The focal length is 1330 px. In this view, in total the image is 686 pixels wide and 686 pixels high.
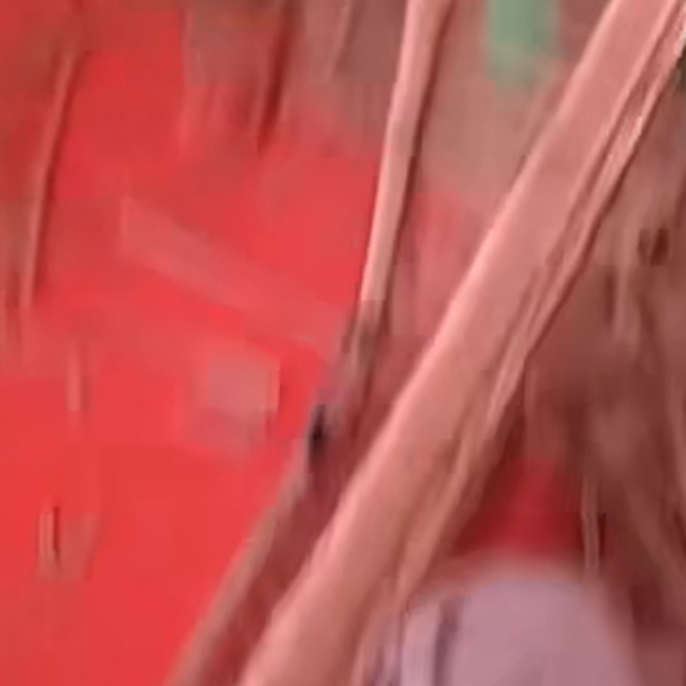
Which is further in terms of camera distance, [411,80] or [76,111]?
[76,111]

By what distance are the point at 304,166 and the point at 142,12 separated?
237mm

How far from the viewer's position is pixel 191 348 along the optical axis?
44.10 inches

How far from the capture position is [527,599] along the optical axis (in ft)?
1.73

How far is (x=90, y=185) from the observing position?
120.5cm

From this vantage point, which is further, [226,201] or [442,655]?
[226,201]

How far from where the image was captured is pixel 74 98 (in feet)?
4.10

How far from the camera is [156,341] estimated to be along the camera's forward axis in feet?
3.71

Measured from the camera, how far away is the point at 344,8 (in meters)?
1.25

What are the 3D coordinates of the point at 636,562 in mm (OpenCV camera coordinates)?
(221, 164, 983)

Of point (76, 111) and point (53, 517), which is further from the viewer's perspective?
point (76, 111)

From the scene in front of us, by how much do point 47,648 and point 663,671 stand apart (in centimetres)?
46.4

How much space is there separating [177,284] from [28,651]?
0.34m

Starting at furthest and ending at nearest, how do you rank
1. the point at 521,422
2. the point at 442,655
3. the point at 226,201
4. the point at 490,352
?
the point at 226,201 → the point at 521,422 → the point at 442,655 → the point at 490,352

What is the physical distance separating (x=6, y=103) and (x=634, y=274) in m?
0.59

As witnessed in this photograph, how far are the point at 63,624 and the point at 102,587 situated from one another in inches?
1.60

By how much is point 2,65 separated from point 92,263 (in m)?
0.24

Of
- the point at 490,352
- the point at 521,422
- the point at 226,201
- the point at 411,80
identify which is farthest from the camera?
the point at 226,201

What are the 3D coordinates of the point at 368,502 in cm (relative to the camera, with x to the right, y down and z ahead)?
(0.7, 4.5, 37.0)

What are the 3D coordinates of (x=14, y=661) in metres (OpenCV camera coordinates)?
(-0.251, 0.243, 1.001)

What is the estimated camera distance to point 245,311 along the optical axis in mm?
1127

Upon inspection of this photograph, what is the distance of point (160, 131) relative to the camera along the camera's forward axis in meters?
1.22

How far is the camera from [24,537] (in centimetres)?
103.6
